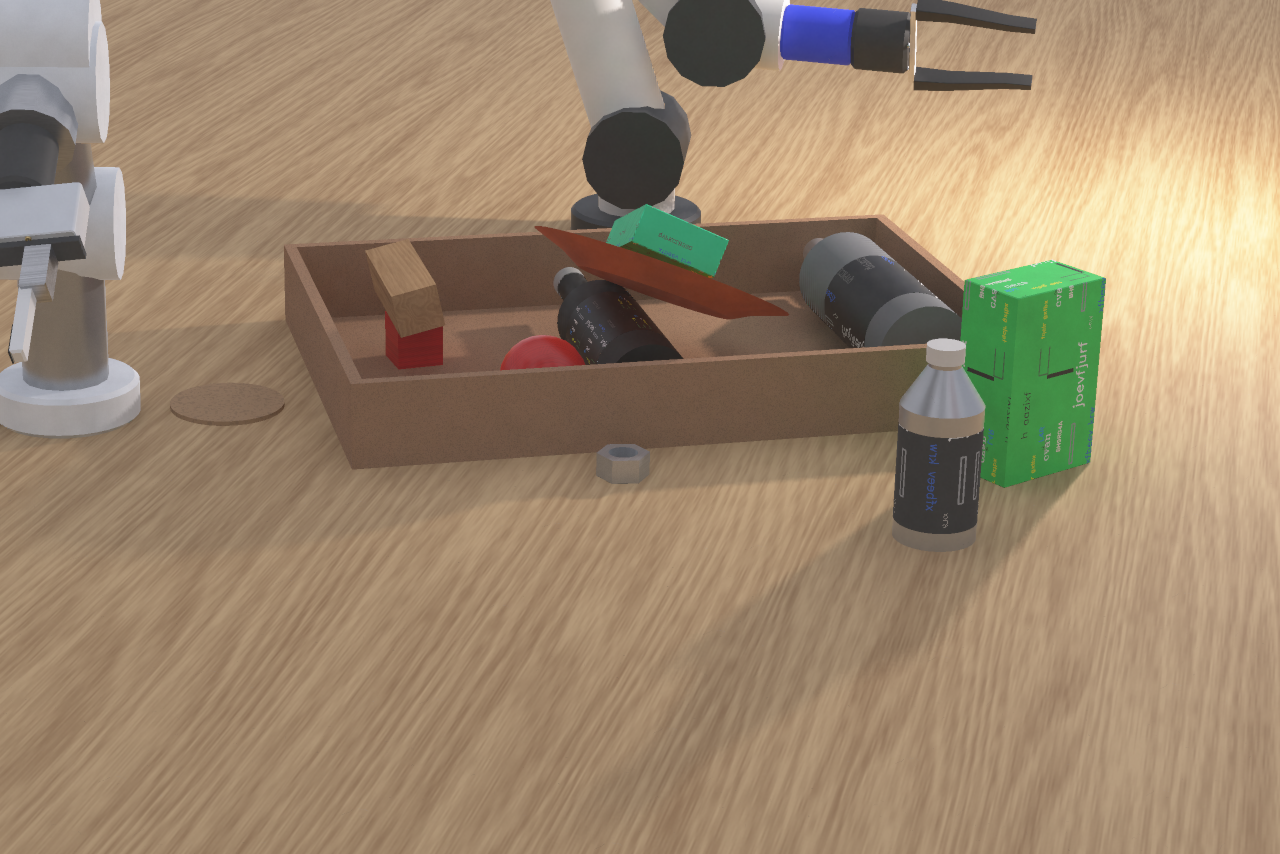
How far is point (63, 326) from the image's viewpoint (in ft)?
7.71

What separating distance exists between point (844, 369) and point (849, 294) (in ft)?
0.59

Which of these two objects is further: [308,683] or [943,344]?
[943,344]

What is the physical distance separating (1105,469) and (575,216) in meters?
0.77

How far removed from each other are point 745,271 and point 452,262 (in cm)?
29.6

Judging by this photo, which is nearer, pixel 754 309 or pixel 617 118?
pixel 754 309

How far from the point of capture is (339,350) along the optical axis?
2362 millimetres

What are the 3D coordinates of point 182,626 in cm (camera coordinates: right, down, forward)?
(-33.0, 14.4, 201.3)

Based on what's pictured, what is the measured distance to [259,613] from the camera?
80.23 inches

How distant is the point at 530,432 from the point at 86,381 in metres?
0.38

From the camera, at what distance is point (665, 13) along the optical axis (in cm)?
286.1

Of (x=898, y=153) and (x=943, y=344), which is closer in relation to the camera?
(x=943, y=344)

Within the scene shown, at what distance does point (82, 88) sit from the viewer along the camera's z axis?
84.79 inches

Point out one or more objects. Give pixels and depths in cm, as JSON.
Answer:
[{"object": "bottle", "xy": [870, 295], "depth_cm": 252.6}, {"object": "box", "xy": [1034, 366], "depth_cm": 228.5}]

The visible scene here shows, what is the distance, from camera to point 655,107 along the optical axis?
113.33 inches

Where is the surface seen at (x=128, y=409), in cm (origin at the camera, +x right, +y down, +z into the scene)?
(-43.7, -1.5, 238.7)

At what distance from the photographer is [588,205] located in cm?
294.2

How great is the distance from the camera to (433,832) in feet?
5.70
